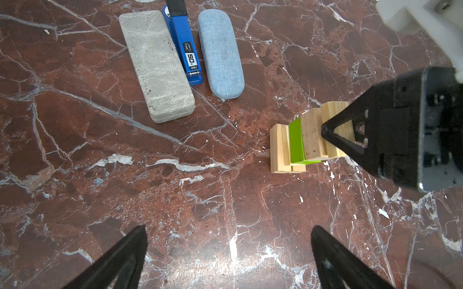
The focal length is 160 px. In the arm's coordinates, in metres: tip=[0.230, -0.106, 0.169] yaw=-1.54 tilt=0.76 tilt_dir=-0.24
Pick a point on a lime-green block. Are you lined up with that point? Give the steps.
Lime-green block: pixel (296, 142)
Going straight down, the gripper lands at: (202, 208)
Error right in the picture ≈ 0.128 m
Error up in the picture ≈ 0.088 m
Picture right, in the arm's axes = (cos(yaw), sin(yaw)) = (cos(-1.54), sin(-1.54)) = (0.031, -1.000)
Picture up, in the arm's axes = (-sin(yaw), cos(yaw)) = (1.000, 0.031)
Move = error right * picture right + error up * picture up = 0.128 * (0.031, -1.000) + 0.088 * (1.000, 0.031) = (0.092, -0.125) m
Target = tip + move = (0.230, -0.106) + (0.092, -0.125) = (0.322, -0.231) m
Length of the move = sqrt(0.092^2 + (-0.125)^2) = 0.155 m
Lined up (within 0.02 m)? 0.155 >= 0.02, so no
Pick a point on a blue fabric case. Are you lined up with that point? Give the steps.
Blue fabric case: pixel (220, 52)
Going straight down, the gripper lands at: (202, 208)
Error right in the picture ≈ 0.016 m
Error up in the picture ≈ 0.231 m
Picture right, in the arm's axes = (cos(yaw), sin(yaw)) = (cos(-1.54), sin(-1.54)) = (0.031, -1.000)
Picture up, in the arm's axes = (-sin(yaw), cos(yaw)) = (1.000, 0.031)
Move = error right * picture right + error up * picture up = 0.016 * (0.031, -1.000) + 0.231 * (1.000, 0.031) = (0.231, -0.009) m
Target = tip + move = (0.230, -0.106) + (0.231, -0.009) = (0.461, -0.115) m
Length of the move = sqrt(0.231^2 + (-0.009)^2) = 0.231 m
Lined up (within 0.02 m)? 0.231 >= 0.02, so no
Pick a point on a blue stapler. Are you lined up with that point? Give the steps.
Blue stapler: pixel (184, 50)
Going straight down, the gripper lands at: (202, 208)
Error right in the picture ≈ -0.040 m
Error up in the picture ≈ 0.220 m
Picture right, in the arm's axes = (cos(yaw), sin(yaw)) = (cos(-1.54), sin(-1.54)) = (0.031, -1.000)
Picture up, in the arm's axes = (-sin(yaw), cos(yaw)) = (1.000, 0.031)
Move = error right * picture right + error up * picture up = -0.040 * (0.031, -1.000) + 0.220 * (1.000, 0.031) = (0.219, 0.047) m
Target = tip + move = (0.230, -0.106) + (0.219, 0.047) = (0.449, -0.059) m
Length of the move = sqrt(0.219^2 + 0.047^2) = 0.224 m
Lined up (within 0.02 m)? 0.224 >= 0.02, so no
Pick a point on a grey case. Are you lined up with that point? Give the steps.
Grey case: pixel (155, 65)
Going straight down, the gripper lands at: (202, 208)
Error right in the picture ≈ -0.080 m
Error up in the picture ≈ 0.193 m
Picture right, in the arm's axes = (cos(yaw), sin(yaw)) = (cos(-1.54), sin(-1.54)) = (0.031, -1.000)
Picture up, in the arm's axes = (-sin(yaw), cos(yaw)) = (1.000, 0.031)
Move = error right * picture right + error up * picture up = -0.080 * (0.031, -1.000) + 0.193 * (1.000, 0.031) = (0.191, 0.086) m
Target = tip + move = (0.230, -0.106) + (0.191, 0.086) = (0.421, -0.020) m
Length of the move = sqrt(0.191^2 + 0.086^2) = 0.209 m
Lined up (within 0.02 m)? 0.209 >= 0.02, so no
